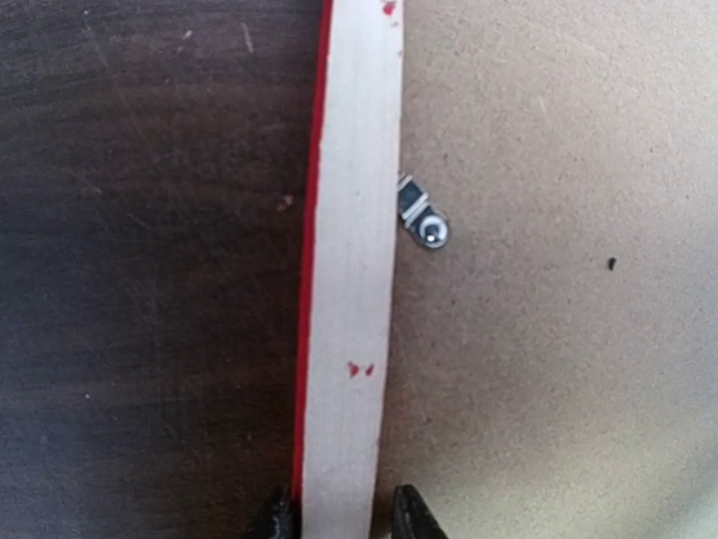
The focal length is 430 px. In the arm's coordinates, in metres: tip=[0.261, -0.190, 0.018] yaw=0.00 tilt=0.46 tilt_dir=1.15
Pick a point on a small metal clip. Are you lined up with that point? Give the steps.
Small metal clip: at (428, 226)
Spot straight below the gripper: (344, 504)
Offset right in the picture ≈ 0.017 m
Offset up in the picture ≈ 0.064 m
Picture right, in the arm's axes = (cos(yaw), sin(yaw)) = (cos(0.00), sin(0.00)) = (1.000, 0.000)
Picture up, in the arm's axes = (-sin(yaw), cos(yaw)) = (0.000, 1.000)
Move = offset right * picture right + offset up * picture up = 0.017 * (1.000, 0.000) + 0.064 * (0.000, 1.000) = (0.017, 0.064) m
Goal = tip + move = (0.261, -0.190) + (0.017, 0.064) = (0.278, -0.126) m
Length of the move = sqrt(0.017^2 + 0.064^2) = 0.066 m
Lined up (within 0.02 m)? 0.066 >= 0.02, so no
